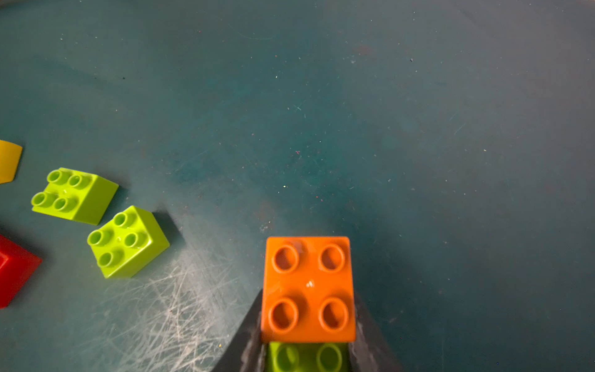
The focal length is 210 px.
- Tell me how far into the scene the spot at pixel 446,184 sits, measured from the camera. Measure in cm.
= 17.2
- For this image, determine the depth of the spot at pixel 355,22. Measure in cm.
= 25.0
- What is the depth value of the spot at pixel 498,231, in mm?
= 158
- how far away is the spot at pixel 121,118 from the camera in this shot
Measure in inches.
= 8.0
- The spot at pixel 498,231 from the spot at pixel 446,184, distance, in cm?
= 4.7
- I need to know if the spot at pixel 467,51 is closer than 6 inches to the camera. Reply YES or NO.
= NO.
